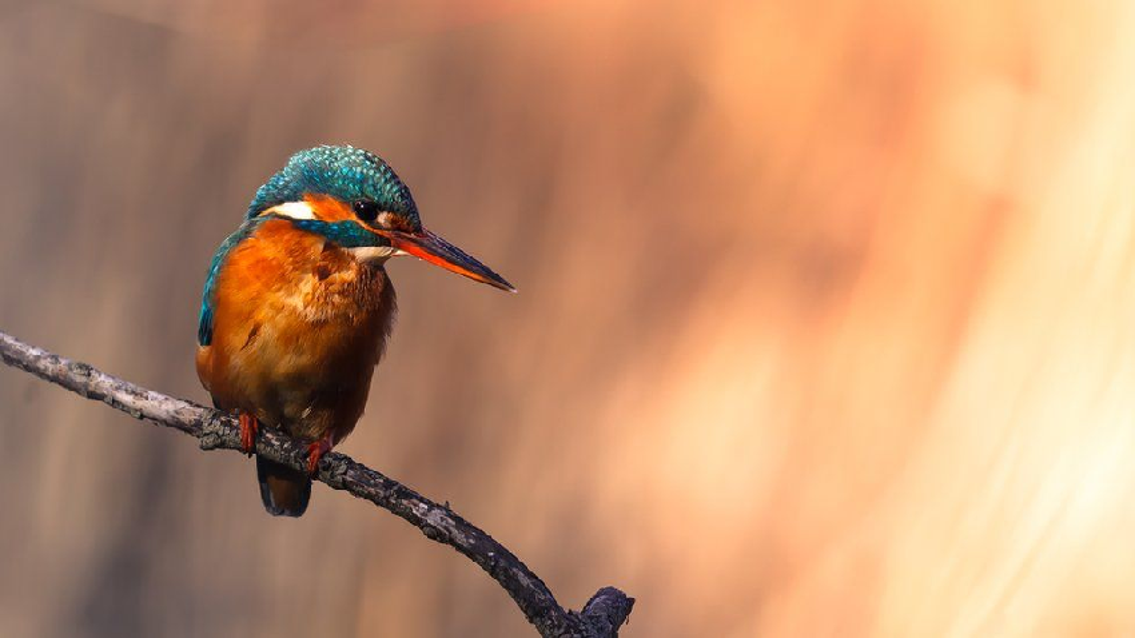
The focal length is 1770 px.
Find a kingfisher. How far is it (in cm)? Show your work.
Location: (311, 303)
Edges: (261, 498), (365, 151)
Apparent span = √((365 − 261)² + (498 − 151)²) = 362 px
True span ≈ 11.3 cm
Distance = focal length × true span ÷ apparent span = 1770 × 11.3 ÷ 362 = 55.3 cm
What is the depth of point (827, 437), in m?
0.724
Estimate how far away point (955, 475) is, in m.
0.707
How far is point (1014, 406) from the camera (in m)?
0.707
